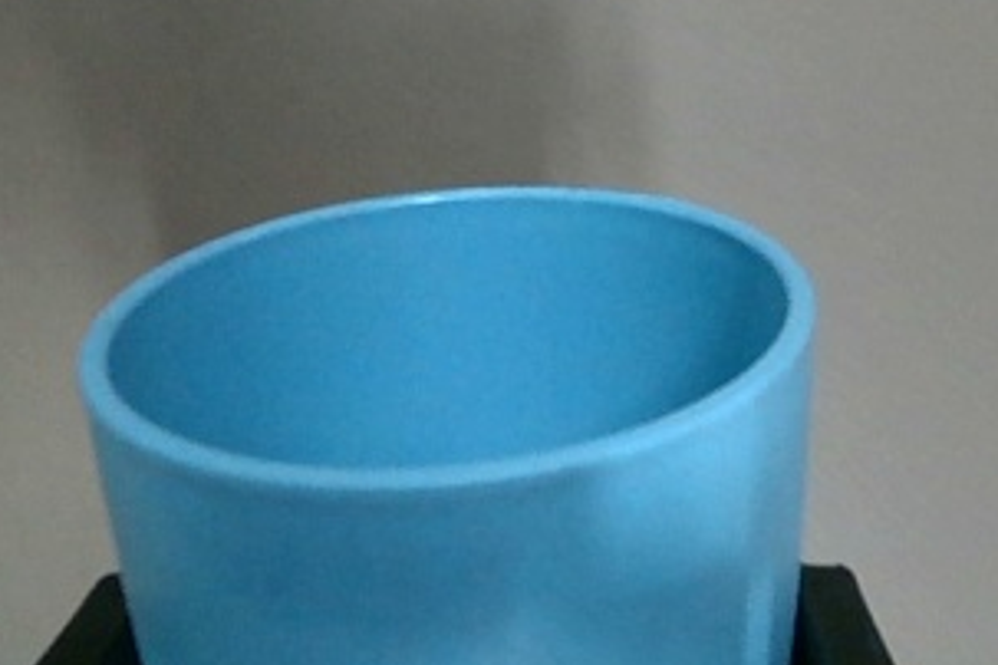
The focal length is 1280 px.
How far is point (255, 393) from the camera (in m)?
0.165
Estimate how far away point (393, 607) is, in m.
0.111
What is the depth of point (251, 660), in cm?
11.7
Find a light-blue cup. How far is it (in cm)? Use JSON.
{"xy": [377, 646], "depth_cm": 11.3}
